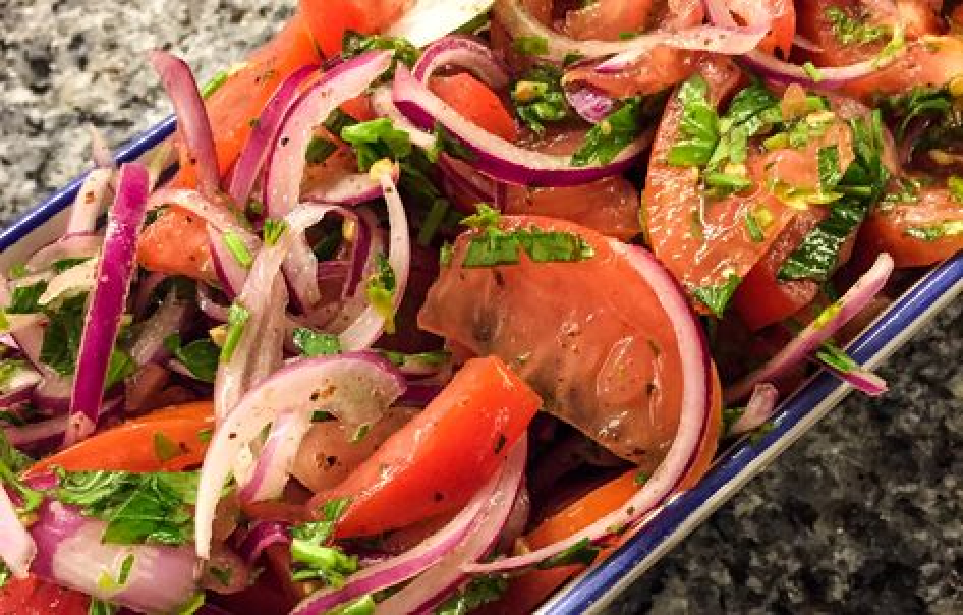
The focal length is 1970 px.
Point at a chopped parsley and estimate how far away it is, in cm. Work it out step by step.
Pixel: (845, 206)
Opposite edges: (805, 277), (880, 117)
Apparent span = sqrt((880 - 805)**2 + (277 - 117)**2) = 177 px
True span ~ 3.6 cm
Distance = focal length * true span / apparent span = 1970 * 3.6 / 177 = 40.1 cm
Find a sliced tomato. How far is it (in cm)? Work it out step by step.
Pixel: (571, 337)
Opposite edges: (455, 253), (676, 412)
Apparent span = sqrt((676 - 455)**2 + (412 - 253)**2) = 272 px
True span ~ 5.5 cm
Distance = focal length * true span / apparent span = 1970 * 5.5 / 272 = 39.8 cm
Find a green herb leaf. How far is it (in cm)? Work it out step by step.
Pixel: (135, 504)
Opposite edges: (55, 489), (192, 516)
Apparent span = sqrt((192 - 55)**2 + (516 - 489)**2) = 140 px
True span ~ 2.7 cm
Distance = focal length * true span / apparent span = 1970 * 2.7 / 140 = 38.0 cm
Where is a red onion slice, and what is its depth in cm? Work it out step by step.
Pixel: (685, 420)
Opposite edges: (599, 538), (685, 294)
Apparent span = sqrt((685 - 599)**2 + (538 - 294)**2) = 259 px
True span ~ 5.0 cm
Distance = focal length * true span / apparent span = 1970 * 5.0 / 259 = 38.0 cm
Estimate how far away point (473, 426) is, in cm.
38.2
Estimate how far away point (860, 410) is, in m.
0.48
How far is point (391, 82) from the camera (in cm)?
41.8
